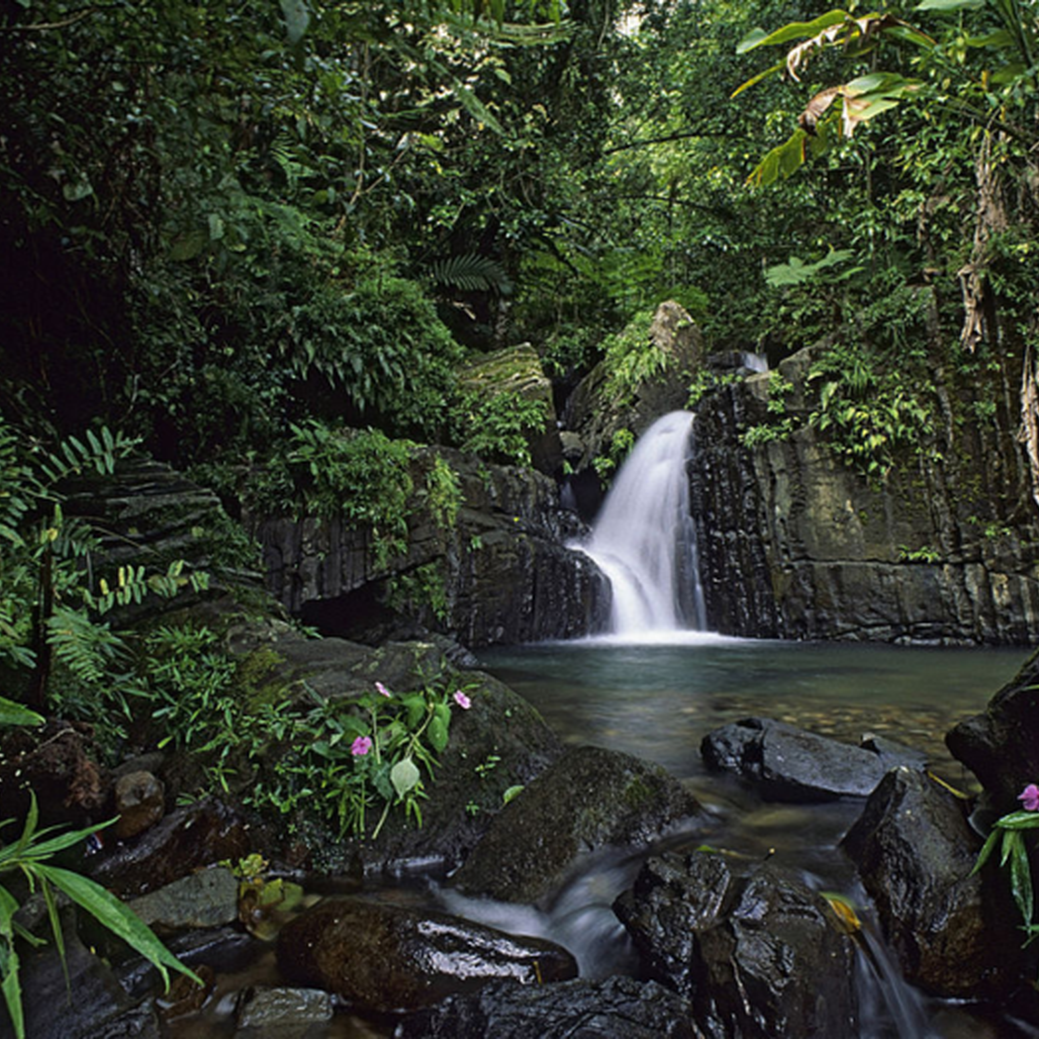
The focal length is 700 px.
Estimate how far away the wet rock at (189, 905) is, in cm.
235.4
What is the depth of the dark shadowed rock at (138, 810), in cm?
264.1
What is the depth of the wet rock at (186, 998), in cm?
196.5
